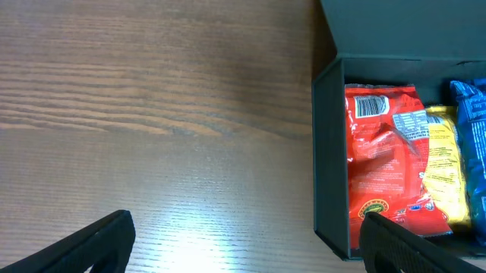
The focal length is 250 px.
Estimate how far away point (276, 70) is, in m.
0.302
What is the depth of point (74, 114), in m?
0.288
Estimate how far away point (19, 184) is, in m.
0.280
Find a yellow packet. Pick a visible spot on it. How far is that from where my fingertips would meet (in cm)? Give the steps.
Where the fingertips would meet: at (242, 225), depth ~ 9.5 cm
Yellow packet: at (444, 179), depth ~ 25.2 cm
Ahead = object depth - fingertip depth = 25.2 - 9.5 = 15.7 cm
Right of the fingertips ~ 20.7 cm
Down from the fingertips ~ 0.9 cm
Total distance = sqrt(ahead**2 + right**2 + down**2) = sqrt(15.7**2 + 20.7**2 + 0.9**2) = 26.0 cm
